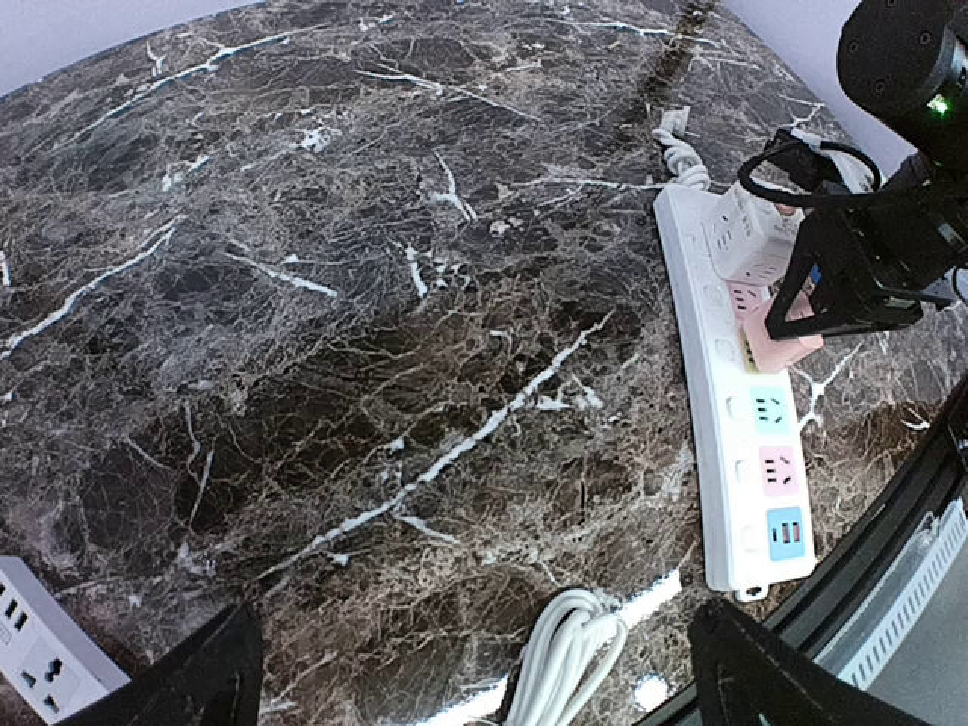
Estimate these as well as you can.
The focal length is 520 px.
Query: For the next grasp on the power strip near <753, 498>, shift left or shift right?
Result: Easy: right.
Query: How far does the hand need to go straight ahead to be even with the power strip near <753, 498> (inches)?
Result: About 6.5 in along the axis.
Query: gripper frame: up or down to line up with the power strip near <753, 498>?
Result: Move down.
